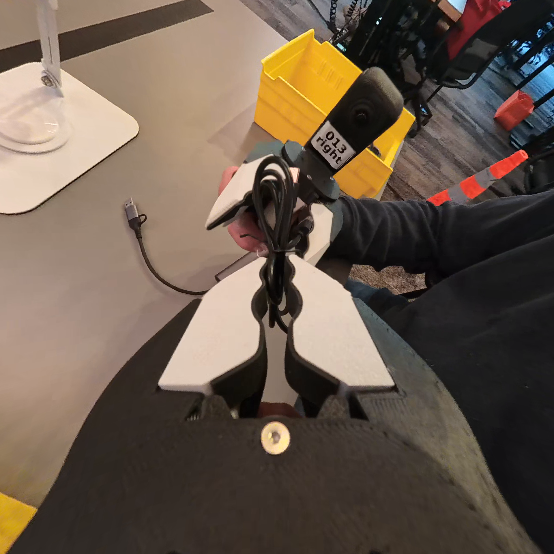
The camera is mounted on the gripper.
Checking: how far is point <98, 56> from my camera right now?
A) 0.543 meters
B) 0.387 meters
B) 0.387 meters
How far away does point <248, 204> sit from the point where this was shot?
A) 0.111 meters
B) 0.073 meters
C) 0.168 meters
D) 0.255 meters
C) 0.168 meters
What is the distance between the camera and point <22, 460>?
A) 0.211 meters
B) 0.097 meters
A) 0.211 meters
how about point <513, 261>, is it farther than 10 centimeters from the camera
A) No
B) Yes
B) Yes
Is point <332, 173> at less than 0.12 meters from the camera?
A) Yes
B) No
B) No
